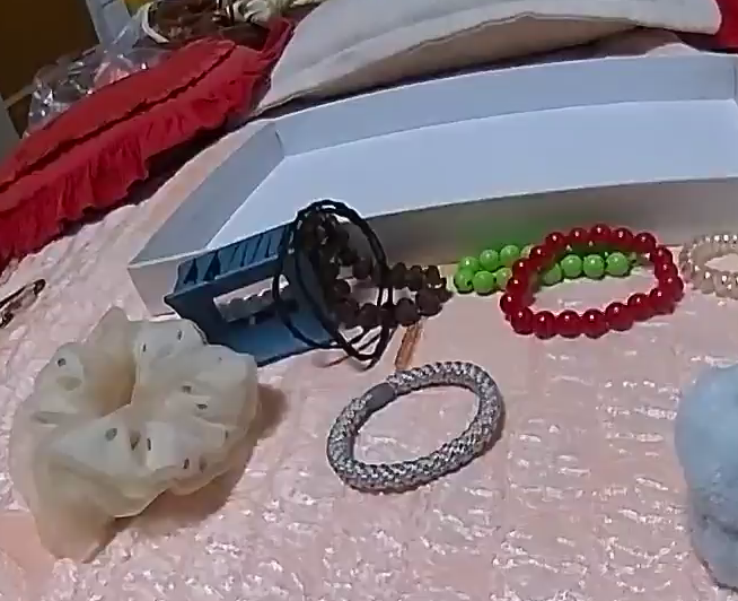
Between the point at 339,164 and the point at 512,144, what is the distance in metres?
0.124

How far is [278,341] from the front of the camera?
0.297 metres

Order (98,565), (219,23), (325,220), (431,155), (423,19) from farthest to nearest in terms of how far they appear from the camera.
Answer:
1. (219,23)
2. (423,19)
3. (431,155)
4. (325,220)
5. (98,565)

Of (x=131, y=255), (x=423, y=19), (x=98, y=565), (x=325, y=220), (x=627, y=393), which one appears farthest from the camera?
(x=423, y=19)

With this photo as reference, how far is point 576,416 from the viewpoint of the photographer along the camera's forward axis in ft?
0.693

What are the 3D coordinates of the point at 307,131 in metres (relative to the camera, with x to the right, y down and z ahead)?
(-0.052, -0.130, 0.526)

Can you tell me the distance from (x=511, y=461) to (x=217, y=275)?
0.486 feet

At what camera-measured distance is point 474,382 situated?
0.238m

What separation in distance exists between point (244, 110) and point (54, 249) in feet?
0.673

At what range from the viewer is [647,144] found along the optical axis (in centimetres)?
37.4

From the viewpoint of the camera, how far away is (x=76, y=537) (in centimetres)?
24.3

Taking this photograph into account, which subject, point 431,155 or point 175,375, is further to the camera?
point 431,155

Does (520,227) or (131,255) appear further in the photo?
(131,255)

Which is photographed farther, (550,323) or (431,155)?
(431,155)

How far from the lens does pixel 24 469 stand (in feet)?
0.853

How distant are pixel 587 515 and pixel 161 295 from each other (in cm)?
27.2

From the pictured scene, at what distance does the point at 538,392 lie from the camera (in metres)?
0.226

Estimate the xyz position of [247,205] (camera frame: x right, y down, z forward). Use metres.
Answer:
(-0.086, -0.068, 0.478)

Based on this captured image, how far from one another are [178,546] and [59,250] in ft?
1.467

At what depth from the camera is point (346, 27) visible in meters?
0.608

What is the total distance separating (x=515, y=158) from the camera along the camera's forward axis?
398 millimetres

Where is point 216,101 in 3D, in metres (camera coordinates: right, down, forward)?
(-0.144, -0.183, 0.603)

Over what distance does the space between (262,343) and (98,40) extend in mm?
1420
